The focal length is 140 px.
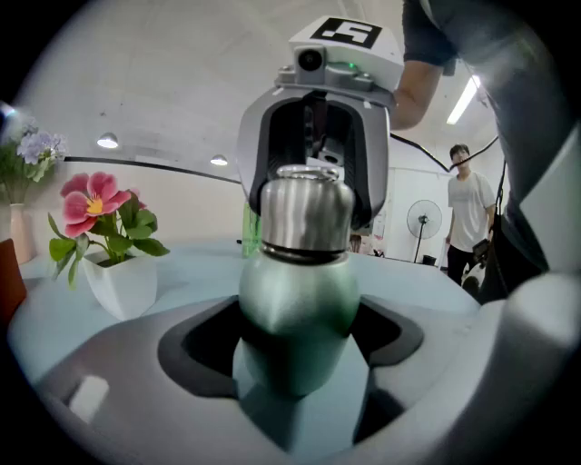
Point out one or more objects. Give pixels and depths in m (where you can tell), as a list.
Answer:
- green travel cup (300,310): 0.070 m
- fan (421,217)
- person (470,213)

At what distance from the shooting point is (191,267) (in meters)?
0.23

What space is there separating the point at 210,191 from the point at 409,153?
364.2cm

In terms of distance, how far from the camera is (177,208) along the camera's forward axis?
0.40m

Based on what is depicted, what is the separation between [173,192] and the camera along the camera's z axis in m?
0.38

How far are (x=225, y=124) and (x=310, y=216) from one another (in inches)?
189.06

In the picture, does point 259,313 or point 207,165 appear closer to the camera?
point 259,313

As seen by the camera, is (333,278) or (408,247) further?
(408,247)

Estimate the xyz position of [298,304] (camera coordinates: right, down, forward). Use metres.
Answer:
(0.004, 0.042, 0.071)

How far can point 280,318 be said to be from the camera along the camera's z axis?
0.07 meters

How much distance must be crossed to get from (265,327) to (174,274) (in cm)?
21.7

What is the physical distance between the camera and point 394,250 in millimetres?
2487

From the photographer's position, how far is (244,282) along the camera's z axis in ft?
0.29

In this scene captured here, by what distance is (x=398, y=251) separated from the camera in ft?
7.99

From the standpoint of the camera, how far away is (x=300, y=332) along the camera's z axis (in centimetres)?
7.1

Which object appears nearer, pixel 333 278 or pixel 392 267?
pixel 333 278

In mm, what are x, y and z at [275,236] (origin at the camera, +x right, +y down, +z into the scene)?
(-9, 4, 79)

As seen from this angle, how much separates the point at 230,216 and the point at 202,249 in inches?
11.25
